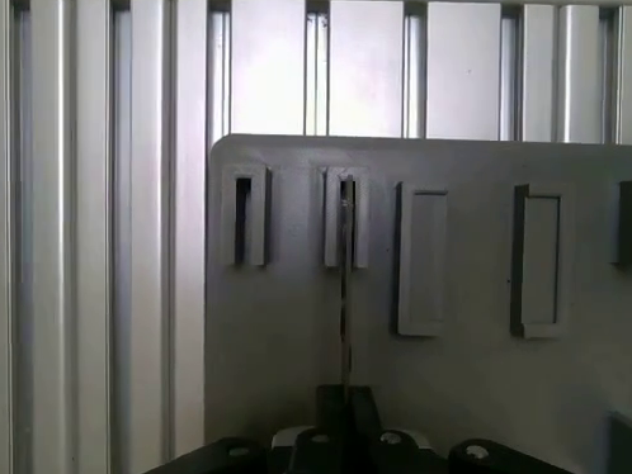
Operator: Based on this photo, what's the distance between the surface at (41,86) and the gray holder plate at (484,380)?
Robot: Roughly 211 mm.
